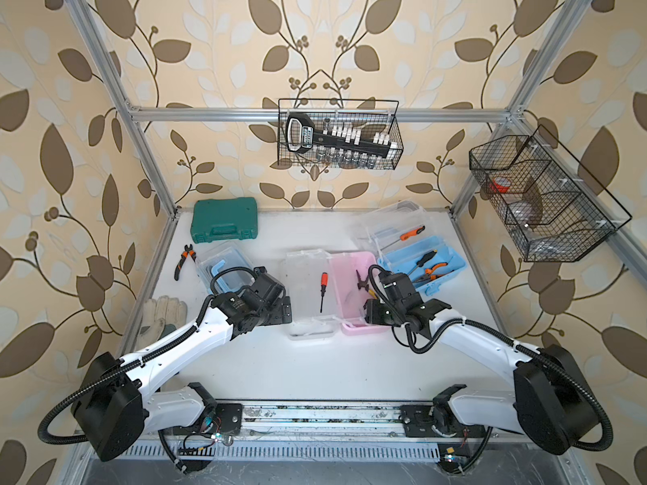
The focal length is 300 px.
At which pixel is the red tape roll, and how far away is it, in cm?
(500, 184), 82.0 cm
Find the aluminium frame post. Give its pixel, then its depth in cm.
(116, 77), 85.8 cm
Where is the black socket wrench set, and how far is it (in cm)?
(337, 146), 86.7 cm
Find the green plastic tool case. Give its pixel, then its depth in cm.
(215, 219), 115.8 cm
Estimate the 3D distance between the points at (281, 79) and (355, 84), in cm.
21.5
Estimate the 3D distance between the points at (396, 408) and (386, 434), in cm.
7.0
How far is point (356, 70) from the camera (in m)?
0.85
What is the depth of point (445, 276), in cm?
94.1
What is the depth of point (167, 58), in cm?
83.2
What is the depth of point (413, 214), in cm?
108.5
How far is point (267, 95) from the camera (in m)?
0.91
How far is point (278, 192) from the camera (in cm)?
120.0
